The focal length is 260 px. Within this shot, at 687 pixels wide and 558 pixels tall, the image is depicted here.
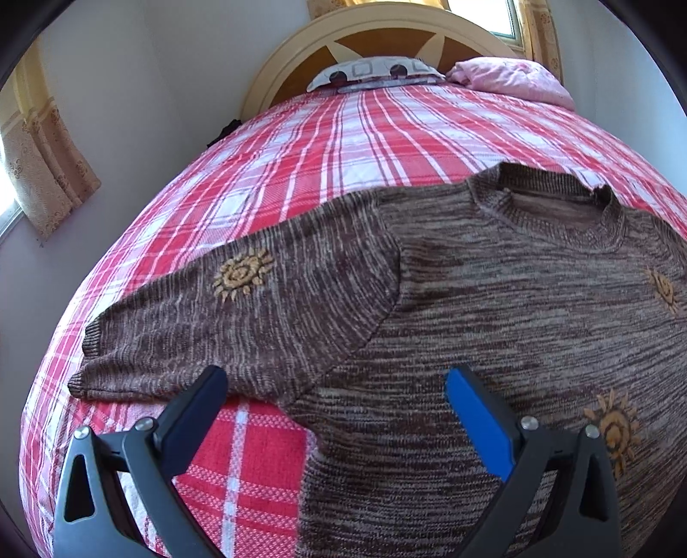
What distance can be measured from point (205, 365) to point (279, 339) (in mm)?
52

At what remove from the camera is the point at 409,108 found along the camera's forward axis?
508 mm

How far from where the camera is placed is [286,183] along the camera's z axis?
30.0 cm

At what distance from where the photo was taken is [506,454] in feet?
0.176

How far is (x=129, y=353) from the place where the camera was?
15.6 centimetres

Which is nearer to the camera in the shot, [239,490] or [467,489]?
[467,489]

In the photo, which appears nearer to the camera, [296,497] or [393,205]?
[296,497]

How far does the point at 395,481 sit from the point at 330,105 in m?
0.965

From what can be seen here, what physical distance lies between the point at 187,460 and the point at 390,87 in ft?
4.052

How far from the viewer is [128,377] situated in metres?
0.147

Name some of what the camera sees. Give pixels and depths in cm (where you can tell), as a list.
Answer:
- brown knitted sweater [493,309]: 12.6 cm
- rounded cream headboard [386,38]
- patterned pillow [378,72]: 84.0 cm
- pink pillow [515,81]

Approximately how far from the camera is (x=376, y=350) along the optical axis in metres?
0.128

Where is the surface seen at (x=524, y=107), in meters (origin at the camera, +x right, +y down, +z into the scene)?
(0.583, -0.574, 0.499)

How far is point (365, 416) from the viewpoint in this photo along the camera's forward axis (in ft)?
0.349

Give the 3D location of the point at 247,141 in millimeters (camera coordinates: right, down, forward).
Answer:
(-236, -407, 593)

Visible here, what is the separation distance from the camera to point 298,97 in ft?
3.710

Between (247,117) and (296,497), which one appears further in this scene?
(247,117)

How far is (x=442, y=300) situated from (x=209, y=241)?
9.25 inches
